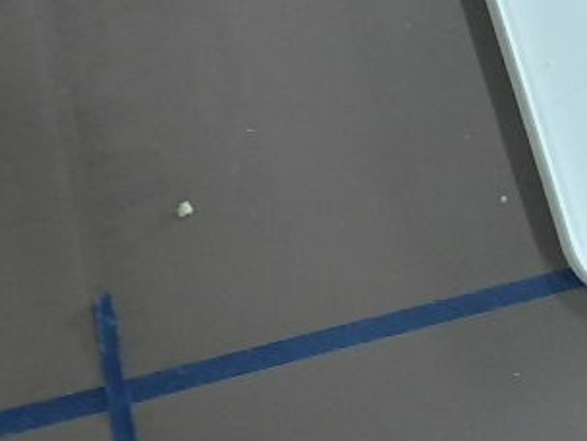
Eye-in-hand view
distance camera to pixel [414, 194]: 402 mm
pixel [387, 55] distance from viewpoint: 409 mm
pixel [373, 405] range from camera: 382 mm
